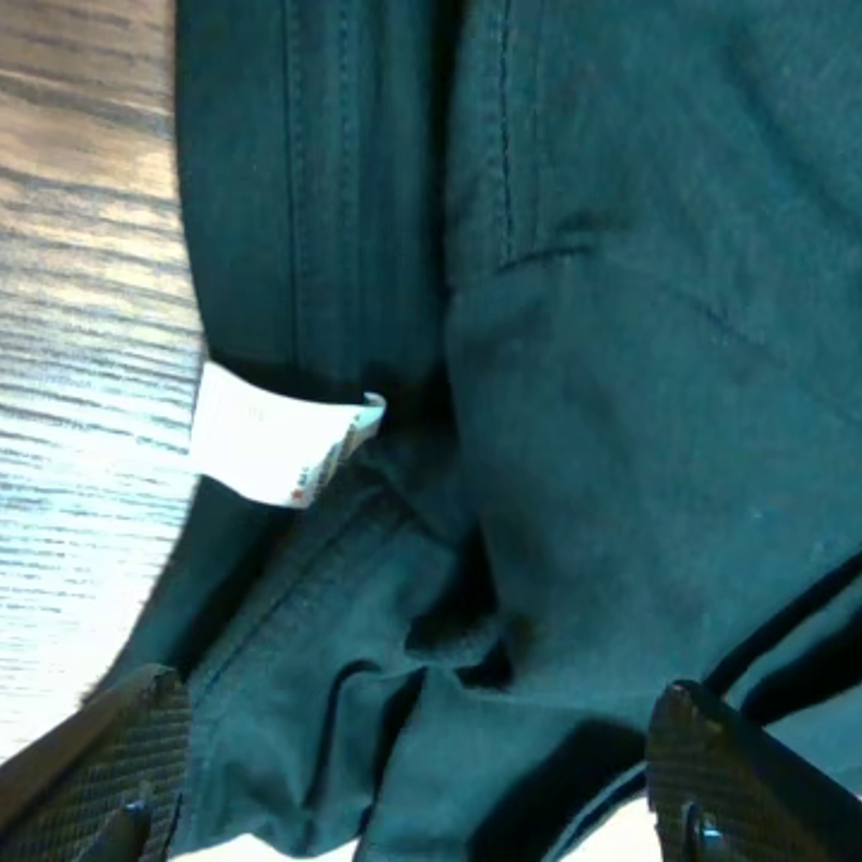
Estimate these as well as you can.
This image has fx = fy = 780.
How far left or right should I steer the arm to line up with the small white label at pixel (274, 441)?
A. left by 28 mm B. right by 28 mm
A
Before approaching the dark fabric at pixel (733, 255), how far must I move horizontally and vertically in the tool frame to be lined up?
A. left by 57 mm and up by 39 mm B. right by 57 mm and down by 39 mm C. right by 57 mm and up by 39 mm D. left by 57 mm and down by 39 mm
C
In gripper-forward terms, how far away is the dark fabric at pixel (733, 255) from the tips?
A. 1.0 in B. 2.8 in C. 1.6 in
B
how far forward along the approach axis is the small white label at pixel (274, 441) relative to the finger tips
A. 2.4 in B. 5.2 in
A
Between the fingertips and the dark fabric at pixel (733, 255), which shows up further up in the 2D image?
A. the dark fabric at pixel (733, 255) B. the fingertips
A
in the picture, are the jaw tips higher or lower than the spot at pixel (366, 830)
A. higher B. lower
A
